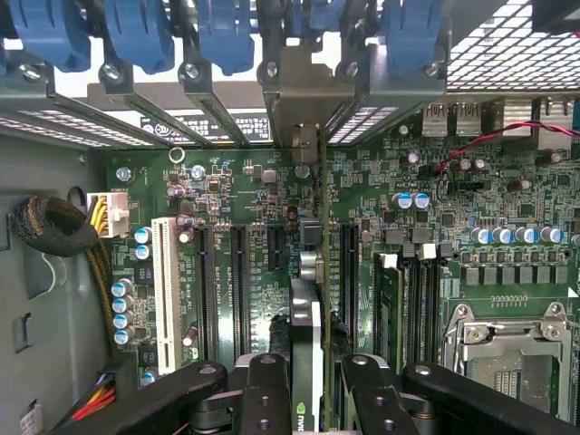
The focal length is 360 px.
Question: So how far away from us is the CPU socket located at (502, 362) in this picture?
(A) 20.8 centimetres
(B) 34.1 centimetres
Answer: A

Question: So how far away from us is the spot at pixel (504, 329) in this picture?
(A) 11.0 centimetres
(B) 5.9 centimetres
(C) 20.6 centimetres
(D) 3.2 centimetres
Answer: C

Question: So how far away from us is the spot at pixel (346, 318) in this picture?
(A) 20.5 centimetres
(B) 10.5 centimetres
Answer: A

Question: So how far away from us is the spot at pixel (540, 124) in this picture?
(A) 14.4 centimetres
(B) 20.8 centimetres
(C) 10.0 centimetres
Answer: A

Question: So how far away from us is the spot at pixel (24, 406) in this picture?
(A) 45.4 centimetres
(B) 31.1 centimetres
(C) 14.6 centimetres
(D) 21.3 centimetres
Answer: C

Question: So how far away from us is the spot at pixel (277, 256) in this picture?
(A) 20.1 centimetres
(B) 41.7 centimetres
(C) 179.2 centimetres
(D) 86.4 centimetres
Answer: A

